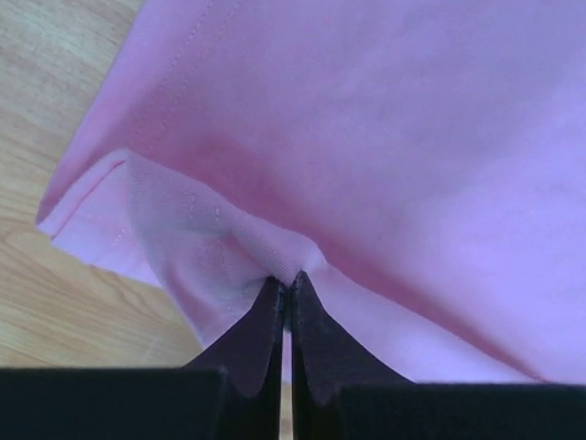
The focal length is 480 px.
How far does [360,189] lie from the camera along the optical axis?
0.179 m

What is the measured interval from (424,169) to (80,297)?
141mm

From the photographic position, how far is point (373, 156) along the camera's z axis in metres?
0.173

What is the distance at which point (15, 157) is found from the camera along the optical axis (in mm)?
151

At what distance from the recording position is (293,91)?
157 millimetres

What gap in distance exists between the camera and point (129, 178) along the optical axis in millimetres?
157

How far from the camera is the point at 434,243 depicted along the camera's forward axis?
0.649 feet

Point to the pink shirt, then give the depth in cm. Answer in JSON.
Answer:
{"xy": [441, 110], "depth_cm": 16.9}

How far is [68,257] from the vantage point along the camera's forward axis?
0.173 m

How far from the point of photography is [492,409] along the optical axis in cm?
3.2

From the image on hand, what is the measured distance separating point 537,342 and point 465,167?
120 millimetres

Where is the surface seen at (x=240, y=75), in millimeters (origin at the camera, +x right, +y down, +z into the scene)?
(-17, -46, 151)

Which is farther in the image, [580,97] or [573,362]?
[573,362]

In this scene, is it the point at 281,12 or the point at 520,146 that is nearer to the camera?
the point at 281,12

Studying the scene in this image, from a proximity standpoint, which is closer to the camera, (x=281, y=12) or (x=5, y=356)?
(x=281, y=12)

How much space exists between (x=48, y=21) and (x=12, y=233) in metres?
0.074

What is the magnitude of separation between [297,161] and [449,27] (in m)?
0.067

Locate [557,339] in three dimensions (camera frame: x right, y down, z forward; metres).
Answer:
(0.138, 0.062, 0.245)
